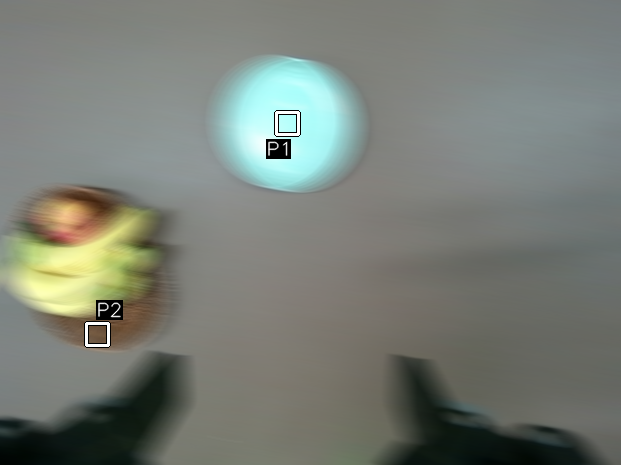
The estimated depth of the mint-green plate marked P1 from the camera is 59.0 cm.
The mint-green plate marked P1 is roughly 19.9 cm across.
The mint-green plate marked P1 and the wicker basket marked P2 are 48.1 cm apart.
